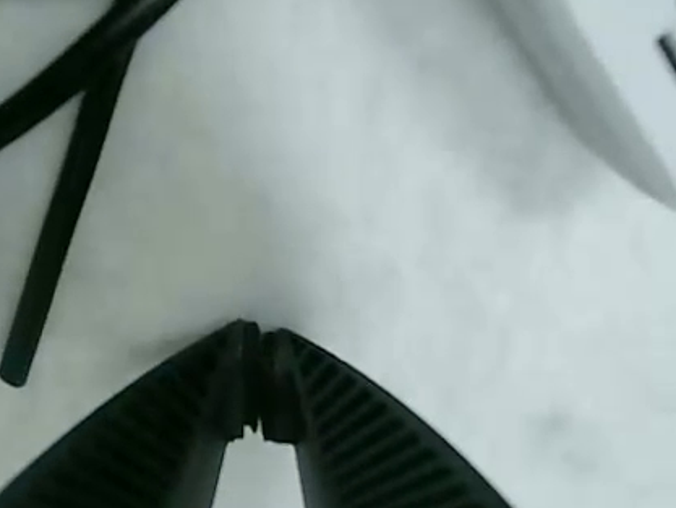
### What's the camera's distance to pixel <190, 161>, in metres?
0.115 m

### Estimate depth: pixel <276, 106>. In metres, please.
0.113 m

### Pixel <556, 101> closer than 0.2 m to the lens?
Yes

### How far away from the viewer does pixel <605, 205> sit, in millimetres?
123 mm

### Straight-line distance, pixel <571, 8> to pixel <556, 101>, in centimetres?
2.9 cm

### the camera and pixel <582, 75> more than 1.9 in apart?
Yes

